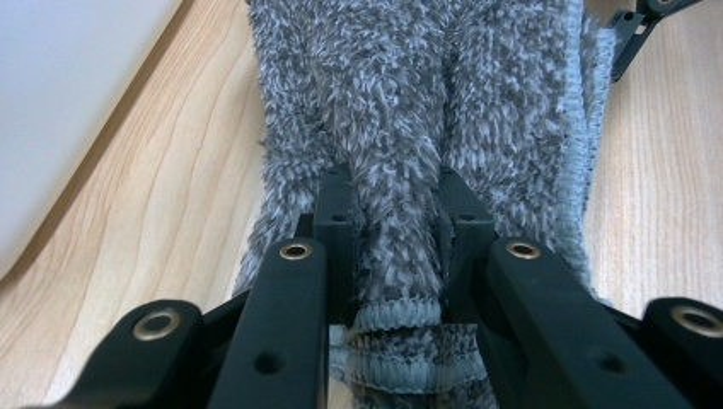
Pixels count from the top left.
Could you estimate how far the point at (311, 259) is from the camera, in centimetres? 7.3 centimetres
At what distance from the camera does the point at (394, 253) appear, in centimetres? 8.8 centimetres
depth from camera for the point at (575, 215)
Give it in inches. 4.1 inches
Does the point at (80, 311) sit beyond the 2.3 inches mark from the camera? yep
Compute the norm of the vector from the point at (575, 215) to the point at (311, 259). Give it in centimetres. 7.8 centimetres
